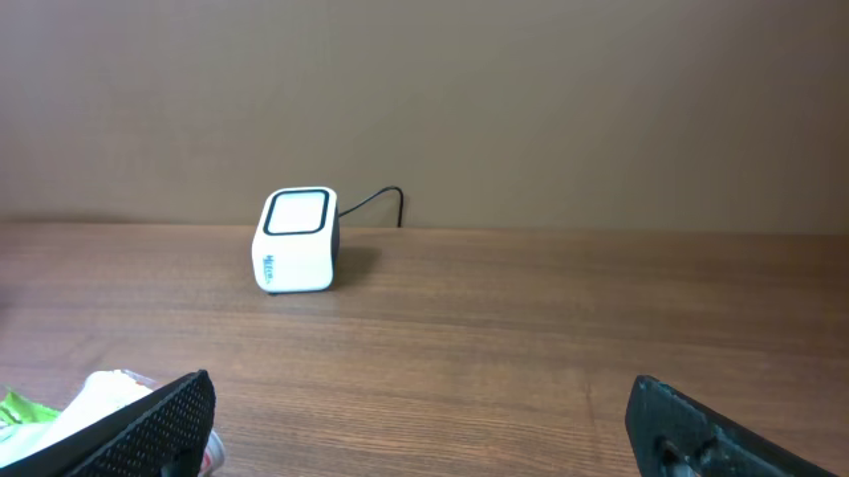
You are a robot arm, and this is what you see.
Counting only the direction the gripper points, the green packet is ahead of the jaw tips by 16.0 cm.
The left-right offset of the green packet with respect to the end effector is 29.6 cm left.
To bring the jaws onto the green packet vertically in the wrist view, the gripper should travel 17.8 cm down.
